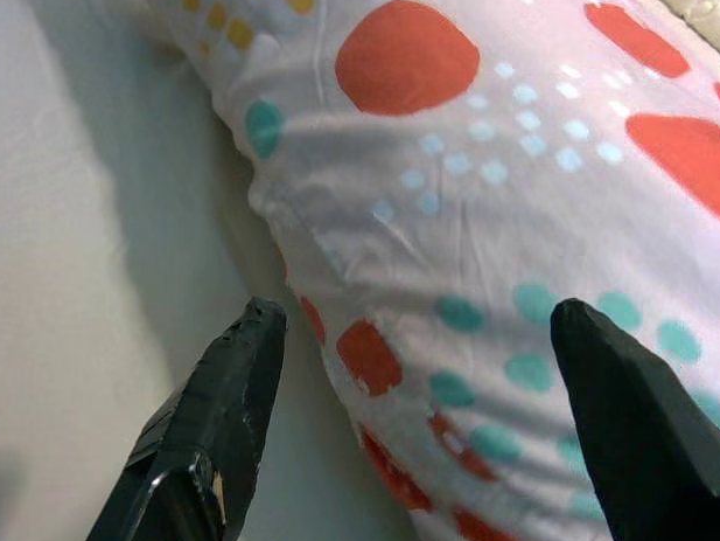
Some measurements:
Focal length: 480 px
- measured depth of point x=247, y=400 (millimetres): 78
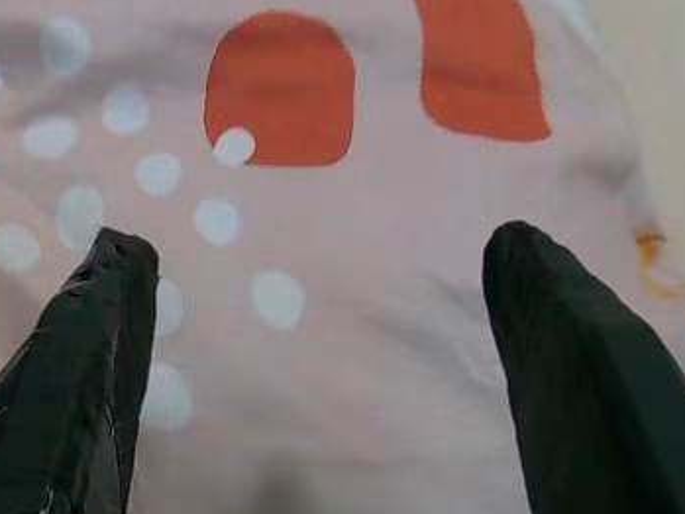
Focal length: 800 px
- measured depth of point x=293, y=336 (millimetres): 185
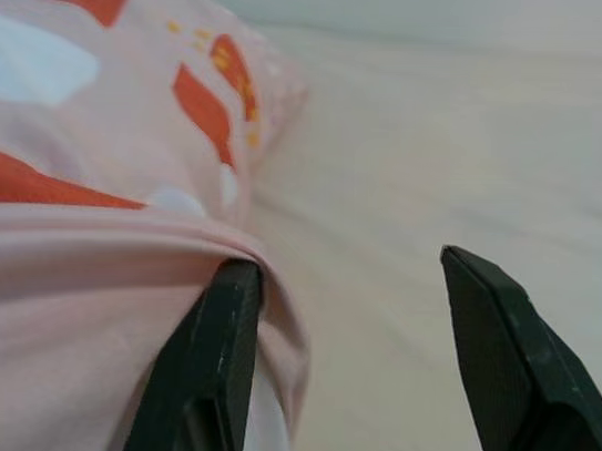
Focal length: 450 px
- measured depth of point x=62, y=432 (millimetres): 80
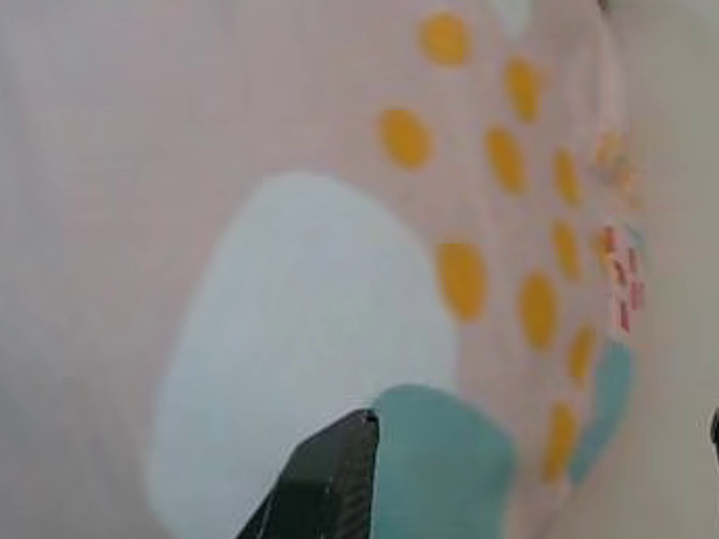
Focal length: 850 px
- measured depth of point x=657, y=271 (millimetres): 263
